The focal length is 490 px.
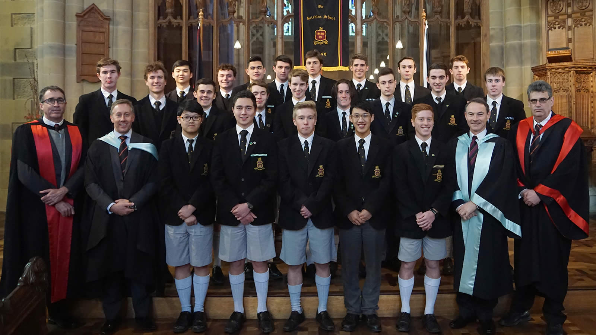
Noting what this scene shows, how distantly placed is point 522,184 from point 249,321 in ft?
7.22

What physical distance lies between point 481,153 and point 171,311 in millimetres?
2545

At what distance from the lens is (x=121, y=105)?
3451 millimetres

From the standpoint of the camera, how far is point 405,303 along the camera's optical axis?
11.2 feet

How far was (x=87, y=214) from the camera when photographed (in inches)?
138

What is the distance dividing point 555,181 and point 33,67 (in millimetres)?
7692

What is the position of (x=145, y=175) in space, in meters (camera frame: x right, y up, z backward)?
(-1.09, -0.06, -3.47)

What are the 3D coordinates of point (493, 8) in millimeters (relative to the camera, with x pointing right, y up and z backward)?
(3003, 2448, -7469)

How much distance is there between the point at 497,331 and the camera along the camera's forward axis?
11.1 feet

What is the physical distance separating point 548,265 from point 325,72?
5345mm

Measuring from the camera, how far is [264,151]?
3.46 m

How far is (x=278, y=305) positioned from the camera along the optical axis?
3.64 metres

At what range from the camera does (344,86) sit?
12.8 ft

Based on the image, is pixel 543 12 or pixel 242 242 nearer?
pixel 242 242

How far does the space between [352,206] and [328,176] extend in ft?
0.89

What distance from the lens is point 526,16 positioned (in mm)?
7246

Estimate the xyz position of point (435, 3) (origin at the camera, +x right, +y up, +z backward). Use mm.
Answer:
(2142, 2566, -7582)

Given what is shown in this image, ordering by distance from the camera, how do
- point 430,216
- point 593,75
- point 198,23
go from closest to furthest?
1. point 430,216
2. point 593,75
3. point 198,23

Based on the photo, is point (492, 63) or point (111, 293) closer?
point (111, 293)

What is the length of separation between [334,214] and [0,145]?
6.70 m

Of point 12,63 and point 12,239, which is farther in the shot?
point 12,63

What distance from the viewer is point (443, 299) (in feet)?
12.0

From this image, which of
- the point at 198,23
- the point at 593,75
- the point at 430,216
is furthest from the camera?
the point at 198,23
